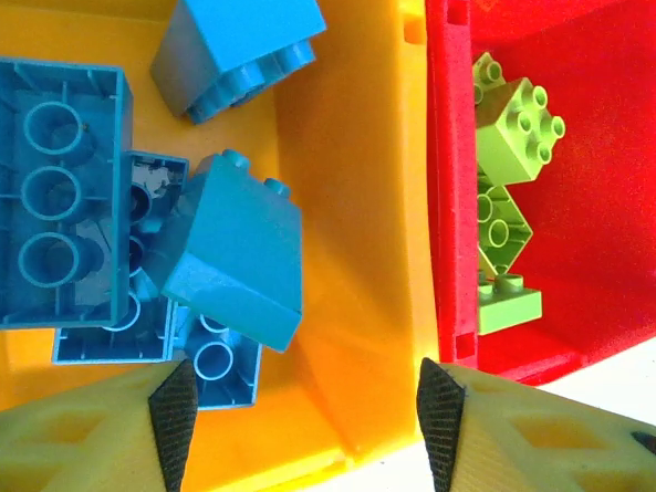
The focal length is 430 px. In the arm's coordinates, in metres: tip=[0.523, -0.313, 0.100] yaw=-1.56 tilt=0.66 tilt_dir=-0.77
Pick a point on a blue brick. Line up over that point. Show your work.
Blue brick: at (225, 257)
Where the gripper would land: (229, 326)
Error right in the picture: about -0.016 m
Error up in the picture: about 0.028 m
Picture right, in the arm's axes = (cos(yaw), sin(yaw)) = (cos(-1.56), sin(-1.56)) = (0.011, -1.000)
Picture up, in the arm's axes = (-sin(yaw), cos(yaw)) = (1.000, 0.011)
Move = error right * picture right + error up * picture up = -0.016 * (0.011, -1.000) + 0.028 * (1.000, 0.011) = (0.028, 0.016) m
New position = tip + move = (0.523, -0.313) + (0.028, 0.016) = (0.551, -0.297) m
Length of the move = sqrt(0.028^2 + 0.016^2) = 0.032 m
Lined up to begin with (within 0.02 m)? 0.032 >= 0.02, so no
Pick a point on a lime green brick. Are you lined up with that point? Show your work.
Lime green brick: at (509, 304)
Where the gripper would land: (229, 326)
Error right in the picture: about 0.082 m
Error up in the picture: about 0.007 m
Picture right, in the arm's axes = (cos(yaw), sin(yaw)) = (cos(-1.56), sin(-1.56)) = (0.011, -1.000)
Picture up, in the arm's axes = (-sin(yaw), cos(yaw)) = (1.000, 0.011)
Move = error right * picture right + error up * picture up = 0.082 * (0.011, -1.000) + 0.007 * (1.000, 0.011) = (0.008, -0.082) m
New position = tip + move = (0.523, -0.313) + (0.008, -0.082) = (0.531, -0.395) m
Length of the move = sqrt(0.008^2 + (-0.082)^2) = 0.082 m
Lined up (within 0.02 m)? 0.082 >= 0.02, so no
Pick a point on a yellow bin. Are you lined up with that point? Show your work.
Yellow bin: at (337, 132)
Where the gripper would land: (229, 326)
Error right in the picture: about 0.024 m
Error up in the picture: about 0.062 m
Picture right, in the arm's axes = (cos(yaw), sin(yaw)) = (cos(-1.56), sin(-1.56)) = (0.011, -1.000)
Picture up, in the arm's axes = (-sin(yaw), cos(yaw)) = (1.000, 0.011)
Move = error right * picture right + error up * picture up = 0.024 * (0.011, -1.000) + 0.062 * (1.000, 0.011) = (0.062, -0.023) m
New position = tip + move = (0.523, -0.313) + (0.062, -0.023) = (0.585, -0.336) m
Length of the move = sqrt(0.062^2 + (-0.023)^2) = 0.066 m
Lined up (within 0.02 m)? 0.066 >= 0.02, so no
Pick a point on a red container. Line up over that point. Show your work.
Red container: at (565, 24)
Where the gripper would land: (229, 326)
Error right in the picture: about 0.139 m
Error up in the picture: about 0.119 m
Picture right, in the arm's axes = (cos(yaw), sin(yaw)) = (cos(-1.56), sin(-1.56)) = (0.011, -1.000)
Picture up, in the arm's axes = (-sin(yaw), cos(yaw)) = (1.000, 0.011)
Move = error right * picture right + error up * picture up = 0.139 * (0.011, -1.000) + 0.119 * (1.000, 0.011) = (0.121, -0.138) m
New position = tip + move = (0.523, -0.313) + (0.121, -0.138) = (0.644, -0.451) m
Length of the move = sqrt(0.121^2 + (-0.138)^2) = 0.184 m
Lined up to begin with (within 0.02 m)? 0.184 >= 0.02, so no
